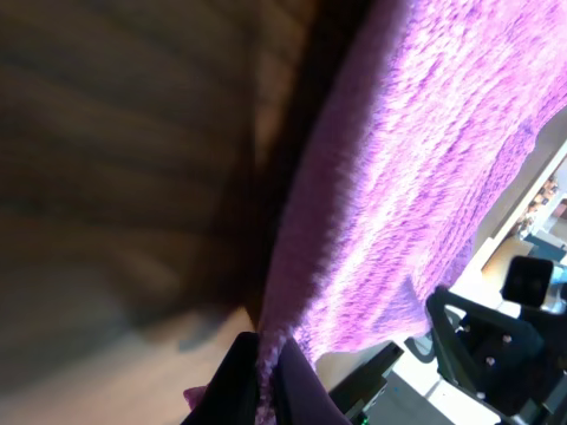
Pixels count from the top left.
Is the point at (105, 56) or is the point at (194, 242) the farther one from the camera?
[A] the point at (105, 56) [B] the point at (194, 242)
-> B
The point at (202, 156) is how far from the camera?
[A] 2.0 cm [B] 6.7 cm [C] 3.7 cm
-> B
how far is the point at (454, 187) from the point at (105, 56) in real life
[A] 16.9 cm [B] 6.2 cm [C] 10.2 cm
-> A
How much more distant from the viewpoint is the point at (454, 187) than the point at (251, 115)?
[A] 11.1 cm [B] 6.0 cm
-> A
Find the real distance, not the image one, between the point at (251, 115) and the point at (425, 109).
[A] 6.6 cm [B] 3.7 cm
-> A
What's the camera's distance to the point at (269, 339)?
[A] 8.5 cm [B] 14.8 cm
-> A
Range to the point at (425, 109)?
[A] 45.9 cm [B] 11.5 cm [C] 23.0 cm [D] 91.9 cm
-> B
